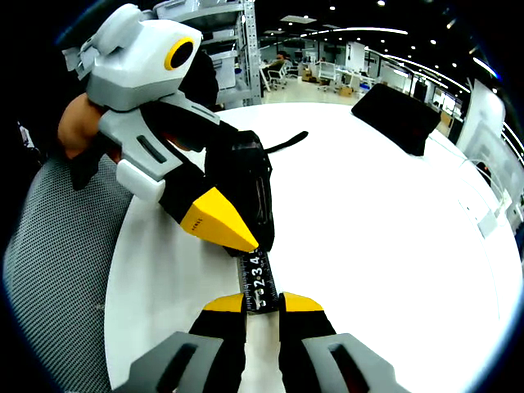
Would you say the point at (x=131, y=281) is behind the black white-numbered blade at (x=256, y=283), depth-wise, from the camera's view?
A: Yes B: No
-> A
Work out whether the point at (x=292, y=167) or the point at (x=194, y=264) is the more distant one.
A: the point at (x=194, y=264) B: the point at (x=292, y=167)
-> B
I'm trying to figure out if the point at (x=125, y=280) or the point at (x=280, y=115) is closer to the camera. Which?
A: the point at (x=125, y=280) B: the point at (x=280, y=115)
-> A
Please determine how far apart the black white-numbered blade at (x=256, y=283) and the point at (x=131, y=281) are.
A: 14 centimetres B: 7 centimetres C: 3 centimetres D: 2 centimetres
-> A
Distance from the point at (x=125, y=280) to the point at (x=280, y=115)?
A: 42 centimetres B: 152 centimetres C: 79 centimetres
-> A
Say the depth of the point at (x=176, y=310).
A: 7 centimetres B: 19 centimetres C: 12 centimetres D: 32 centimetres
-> C
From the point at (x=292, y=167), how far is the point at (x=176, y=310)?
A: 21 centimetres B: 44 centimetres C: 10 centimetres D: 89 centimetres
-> A
